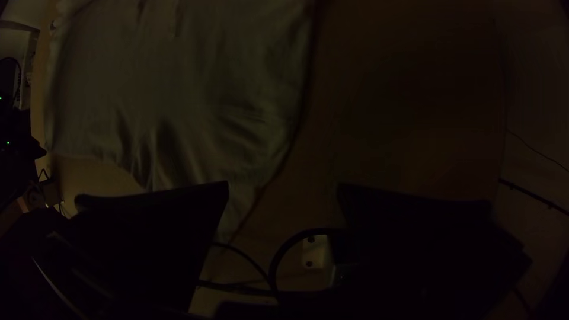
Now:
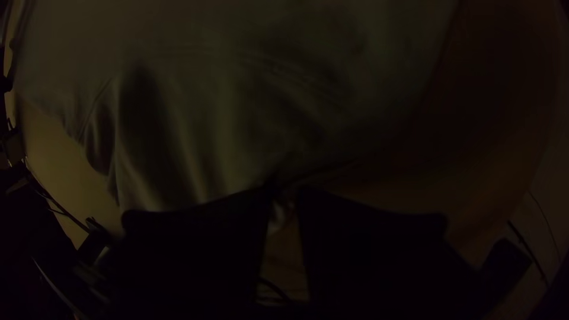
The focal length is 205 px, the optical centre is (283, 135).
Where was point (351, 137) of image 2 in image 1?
[260, 137]
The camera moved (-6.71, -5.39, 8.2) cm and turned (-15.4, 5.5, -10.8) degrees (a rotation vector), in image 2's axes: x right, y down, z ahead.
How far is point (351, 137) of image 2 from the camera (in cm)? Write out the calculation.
In image 1: (260, 137)
Lens distortion: small
With the camera's turn undone = (260, 137) rotated by (15.4, -5.5, 10.8) degrees = (244, 74)
Disparity in x = 244 - 351 = -107 px
Pixels from centre = 244 - 283 = -39 px
Depth = (focal length · move right - pixels from centre · move ahead) / disparity = (205 · (-6.71) - (-39) · 8.2) / (-107) = (-1375.55 - (-319.8)) / (-107) = -1055.75 / (-107) = 9.9 cm
